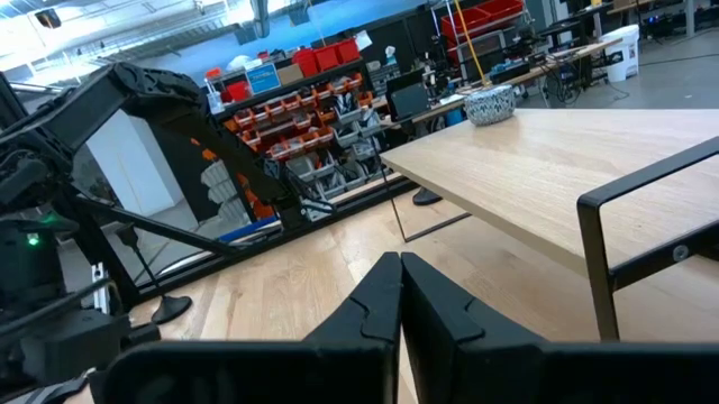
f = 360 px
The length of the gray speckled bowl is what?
about 2.2 inches

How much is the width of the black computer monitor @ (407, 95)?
about 10.8 inches

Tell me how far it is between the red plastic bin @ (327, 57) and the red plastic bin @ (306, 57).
about 5.6 inches

